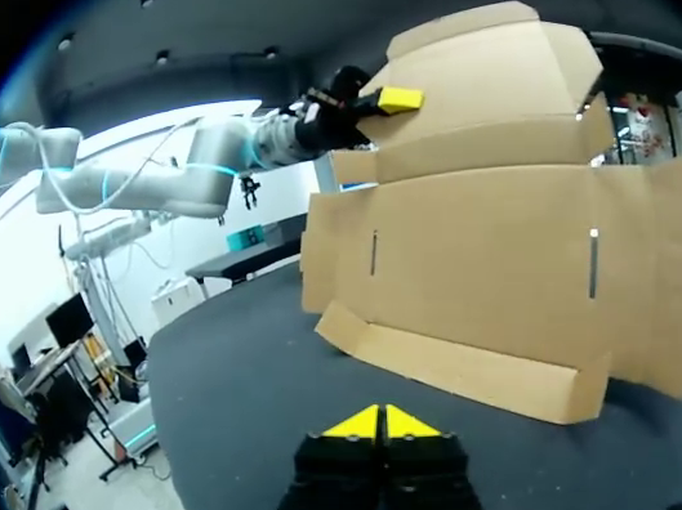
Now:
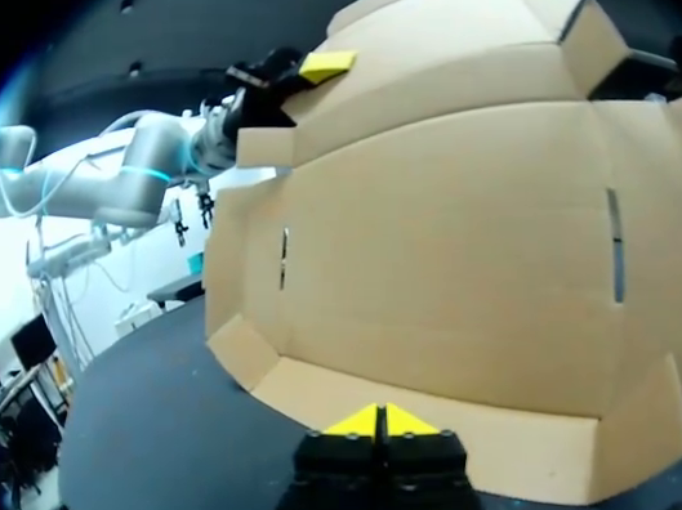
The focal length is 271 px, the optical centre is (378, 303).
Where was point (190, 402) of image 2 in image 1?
[296, 363]
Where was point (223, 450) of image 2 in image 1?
[340, 391]
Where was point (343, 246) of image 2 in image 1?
[423, 257]
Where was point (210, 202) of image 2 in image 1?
[253, 185]
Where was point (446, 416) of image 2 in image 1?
[484, 367]
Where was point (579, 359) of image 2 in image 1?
[560, 338]
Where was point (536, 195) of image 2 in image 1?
[544, 243]
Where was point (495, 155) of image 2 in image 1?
[523, 215]
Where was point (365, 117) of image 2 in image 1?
[439, 167]
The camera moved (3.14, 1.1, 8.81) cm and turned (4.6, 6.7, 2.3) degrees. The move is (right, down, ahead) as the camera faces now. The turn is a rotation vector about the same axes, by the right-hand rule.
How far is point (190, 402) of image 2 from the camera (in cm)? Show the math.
Same point in image 1: (296, 363)
Lens distortion: too large to triangulate
Depth by eye ≈ 15.8 cm
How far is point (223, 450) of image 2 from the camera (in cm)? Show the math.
Same point in image 1: (340, 391)
Lens distortion: too large to triangulate
Depth by eye ≈ 11.2 cm
